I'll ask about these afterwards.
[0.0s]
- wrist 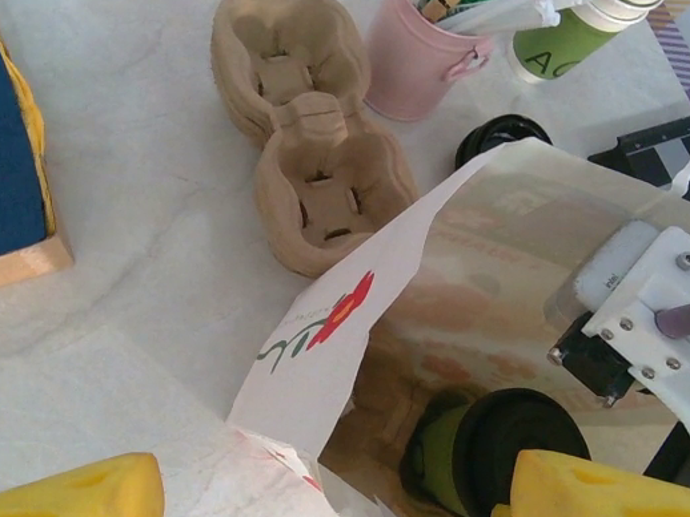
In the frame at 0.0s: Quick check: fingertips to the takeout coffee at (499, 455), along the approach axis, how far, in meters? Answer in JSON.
{"result_m": 0.148}
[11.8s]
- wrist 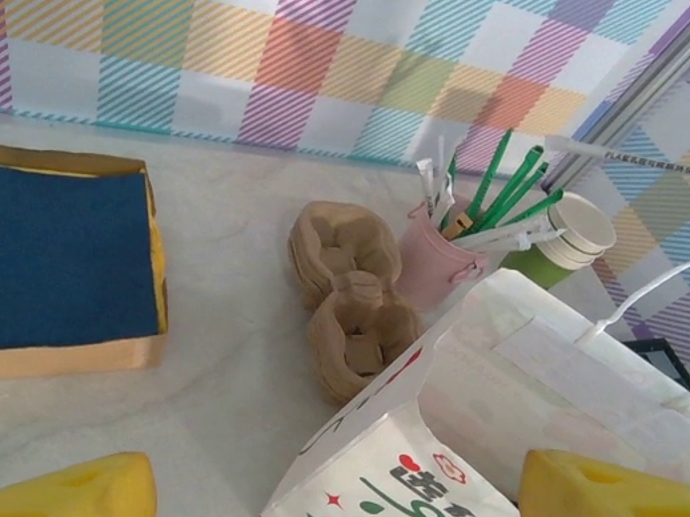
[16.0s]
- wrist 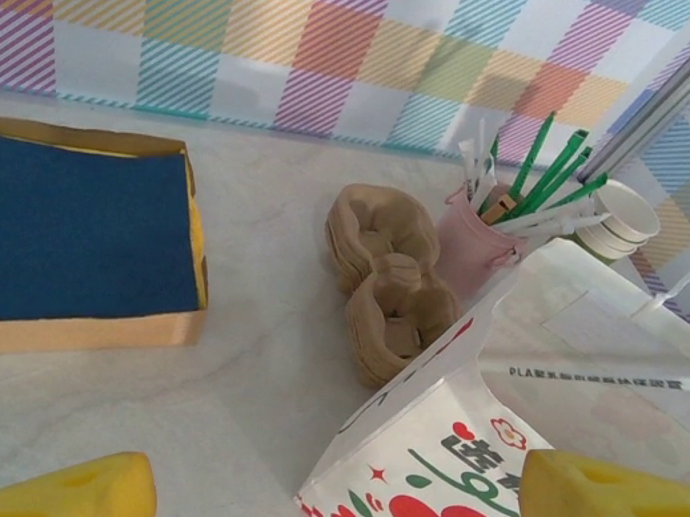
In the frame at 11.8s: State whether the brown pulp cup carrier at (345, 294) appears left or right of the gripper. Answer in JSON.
{"result": "right"}
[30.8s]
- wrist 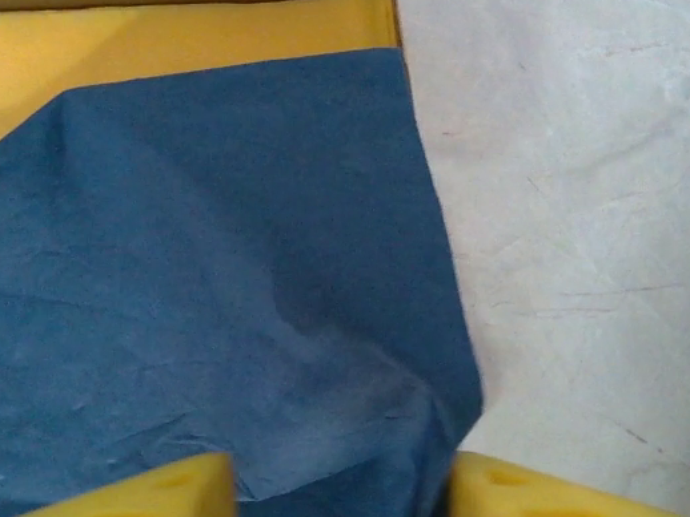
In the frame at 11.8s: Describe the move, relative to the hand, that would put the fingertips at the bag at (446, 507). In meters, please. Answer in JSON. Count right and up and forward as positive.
{"right_m": 0.056, "up_m": -0.140, "forward_m": 0.114}
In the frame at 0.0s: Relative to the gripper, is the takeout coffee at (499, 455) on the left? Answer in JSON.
{"result": false}
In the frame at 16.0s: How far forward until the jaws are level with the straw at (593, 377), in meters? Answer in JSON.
{"result_m": 0.205}
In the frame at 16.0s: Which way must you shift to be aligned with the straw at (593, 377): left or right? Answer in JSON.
{"result": "right"}
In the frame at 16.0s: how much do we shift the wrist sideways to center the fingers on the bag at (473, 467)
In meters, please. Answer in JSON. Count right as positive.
{"right_m": 0.069}
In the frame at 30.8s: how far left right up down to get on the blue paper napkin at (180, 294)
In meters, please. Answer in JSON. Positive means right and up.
{"right_m": -0.043, "up_m": 0.005}
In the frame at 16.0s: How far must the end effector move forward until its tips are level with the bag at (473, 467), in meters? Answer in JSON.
{"result_m": 0.124}
